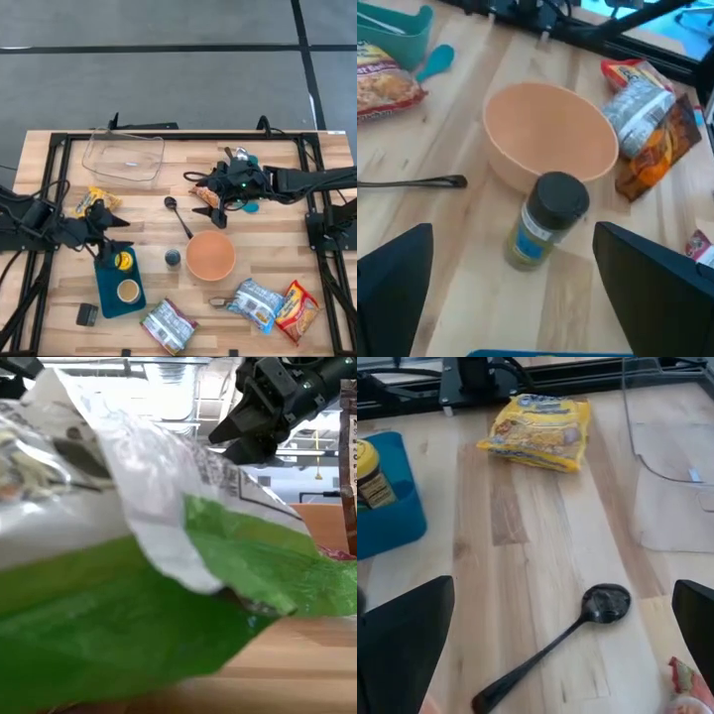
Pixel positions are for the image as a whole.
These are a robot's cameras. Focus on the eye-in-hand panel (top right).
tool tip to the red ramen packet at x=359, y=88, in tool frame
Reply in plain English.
6.2 inches left, 1.2 inches up and 10.9 inches forward in the hand's frame.
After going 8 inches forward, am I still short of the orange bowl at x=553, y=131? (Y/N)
Y
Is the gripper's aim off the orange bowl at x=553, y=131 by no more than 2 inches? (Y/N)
N
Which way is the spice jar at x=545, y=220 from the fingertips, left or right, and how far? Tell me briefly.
Roughly 1.3 inches right for the spice jar at x=545, y=220.
